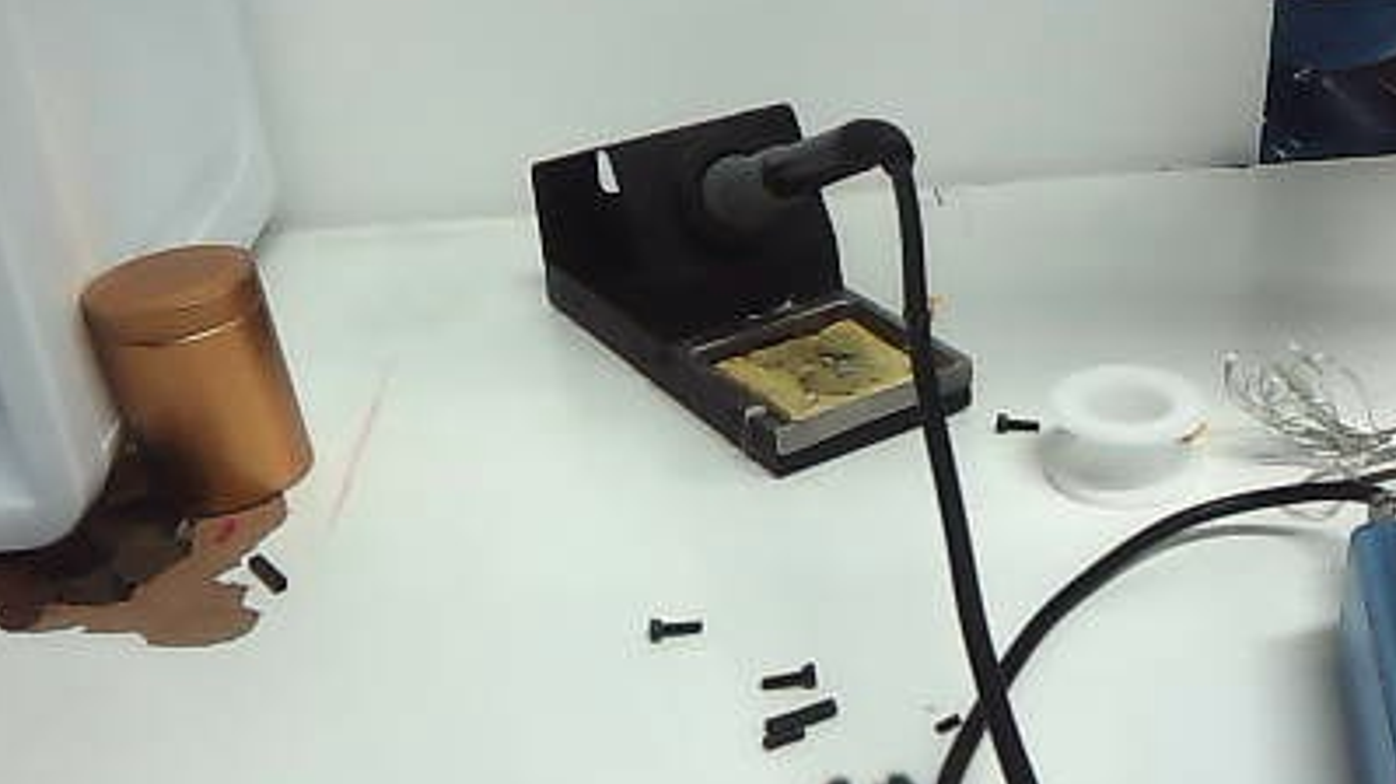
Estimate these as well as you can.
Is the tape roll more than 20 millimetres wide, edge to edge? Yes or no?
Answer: yes
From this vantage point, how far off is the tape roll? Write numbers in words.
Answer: four hundred ninety-one millimetres
